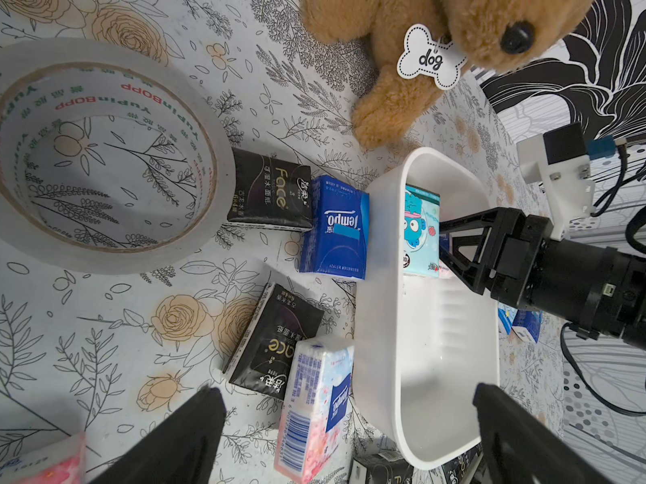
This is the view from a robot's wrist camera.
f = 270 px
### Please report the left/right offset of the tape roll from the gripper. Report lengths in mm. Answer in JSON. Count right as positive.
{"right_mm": -139}

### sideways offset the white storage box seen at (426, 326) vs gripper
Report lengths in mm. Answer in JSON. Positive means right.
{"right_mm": 96}

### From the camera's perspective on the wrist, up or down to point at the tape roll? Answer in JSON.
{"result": "up"}

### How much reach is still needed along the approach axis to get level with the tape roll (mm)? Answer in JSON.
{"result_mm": 91}

